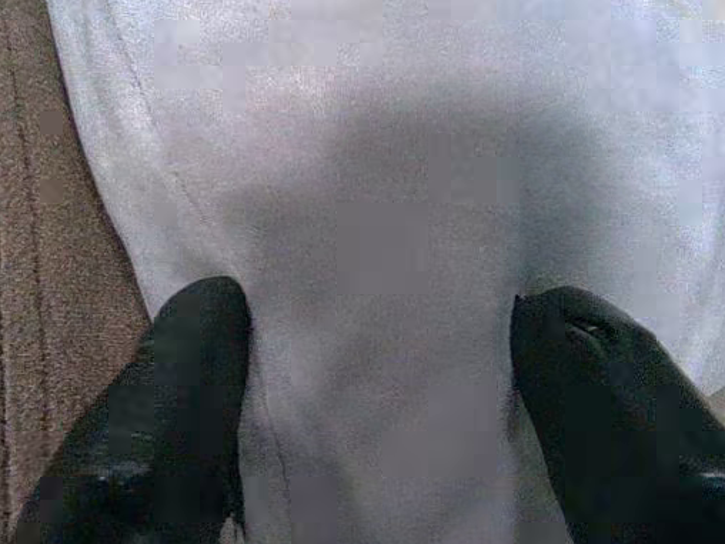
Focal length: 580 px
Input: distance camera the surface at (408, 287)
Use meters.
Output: about 0.097 m
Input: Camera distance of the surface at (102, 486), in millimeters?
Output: about 58 mm
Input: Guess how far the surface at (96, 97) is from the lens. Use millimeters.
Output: about 110 mm
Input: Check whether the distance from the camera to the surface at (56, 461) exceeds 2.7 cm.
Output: yes
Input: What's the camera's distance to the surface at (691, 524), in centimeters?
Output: about 6.1 cm
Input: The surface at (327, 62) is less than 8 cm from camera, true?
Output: no
